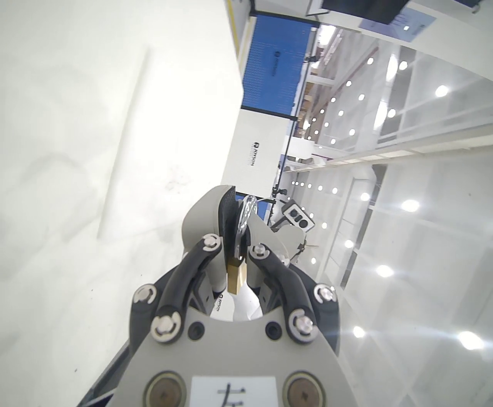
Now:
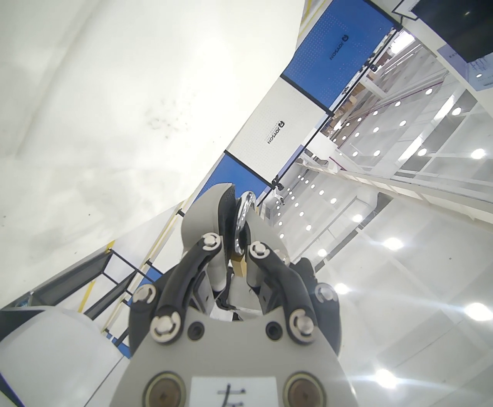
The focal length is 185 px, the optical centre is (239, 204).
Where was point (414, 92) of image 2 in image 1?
[358, 68]
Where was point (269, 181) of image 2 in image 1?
[268, 197]
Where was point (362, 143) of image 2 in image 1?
[335, 129]
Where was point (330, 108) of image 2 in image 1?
[292, 114]
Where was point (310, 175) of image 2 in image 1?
[303, 177]
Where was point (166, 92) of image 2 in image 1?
[171, 161]
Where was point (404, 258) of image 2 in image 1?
[429, 214]
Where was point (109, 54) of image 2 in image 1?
[137, 153]
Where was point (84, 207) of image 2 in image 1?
[138, 269]
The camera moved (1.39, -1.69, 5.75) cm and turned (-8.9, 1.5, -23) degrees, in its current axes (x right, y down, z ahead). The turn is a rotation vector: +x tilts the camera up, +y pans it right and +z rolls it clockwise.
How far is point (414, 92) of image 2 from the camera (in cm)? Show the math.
Match in image 1: (358, 68)
Lens distortion: too large to triangulate
Depth by eye ≈ 617.9 cm
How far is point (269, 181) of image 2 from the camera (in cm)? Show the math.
Match in image 1: (268, 197)
Lens distortion: small
With the camera's turn undone = (268, 197) rotated by (8.9, -1.5, 23) degrees = (270, 180)
Disparity in x = 270 - 269 = 1 px, too small to triangulate
Depth by eye ≈ 330.9 cm
